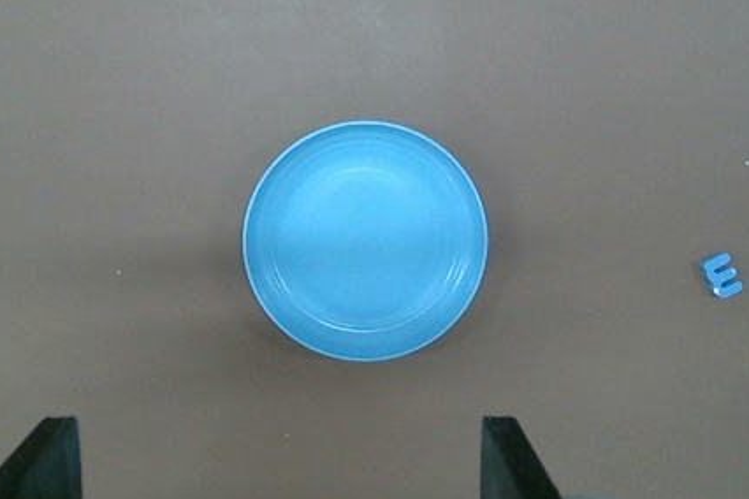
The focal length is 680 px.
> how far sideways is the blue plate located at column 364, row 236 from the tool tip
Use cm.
Right by 4.2 cm
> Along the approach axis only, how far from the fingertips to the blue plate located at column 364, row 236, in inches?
16.0 in
